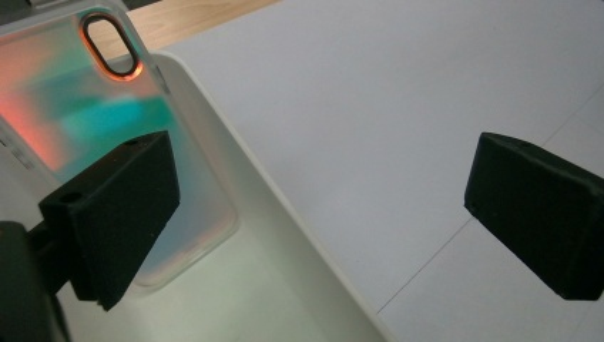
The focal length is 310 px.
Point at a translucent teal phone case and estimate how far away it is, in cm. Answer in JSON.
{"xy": [79, 107], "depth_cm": 15.5}
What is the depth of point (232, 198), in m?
0.216
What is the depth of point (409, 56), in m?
0.328
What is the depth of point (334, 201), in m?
0.236
